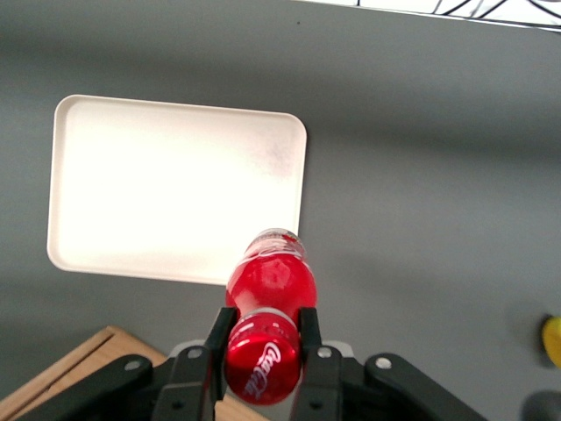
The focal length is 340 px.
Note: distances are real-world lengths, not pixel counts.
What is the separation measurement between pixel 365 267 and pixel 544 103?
378 millimetres

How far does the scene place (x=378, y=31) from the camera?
513mm

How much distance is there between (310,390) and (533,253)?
1.954 feet

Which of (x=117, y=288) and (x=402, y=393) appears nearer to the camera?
(x=402, y=393)

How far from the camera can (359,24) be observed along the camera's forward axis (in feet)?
1.679

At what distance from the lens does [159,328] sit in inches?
20.80

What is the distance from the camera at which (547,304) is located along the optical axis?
537mm

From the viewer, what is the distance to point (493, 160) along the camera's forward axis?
20.64 inches

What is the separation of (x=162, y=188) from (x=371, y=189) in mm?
321

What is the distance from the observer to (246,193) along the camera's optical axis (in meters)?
0.519

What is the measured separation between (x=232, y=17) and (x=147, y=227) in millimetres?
345

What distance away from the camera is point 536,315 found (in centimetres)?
53.7

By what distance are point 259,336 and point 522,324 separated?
596mm

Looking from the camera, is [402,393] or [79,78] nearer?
[402,393]

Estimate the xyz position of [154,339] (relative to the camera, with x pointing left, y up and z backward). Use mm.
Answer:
(205, -203, -529)

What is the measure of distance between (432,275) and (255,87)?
40.3 cm

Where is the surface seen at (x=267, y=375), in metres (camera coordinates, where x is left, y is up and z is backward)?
(0.006, -0.054, -0.111)

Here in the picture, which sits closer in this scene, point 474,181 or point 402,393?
point 402,393

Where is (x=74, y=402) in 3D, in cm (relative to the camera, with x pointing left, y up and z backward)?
(5.4, -4.9, -8.6)

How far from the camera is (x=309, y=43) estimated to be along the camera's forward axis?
0.512 metres

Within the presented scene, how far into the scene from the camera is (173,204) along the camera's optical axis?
1.701 ft
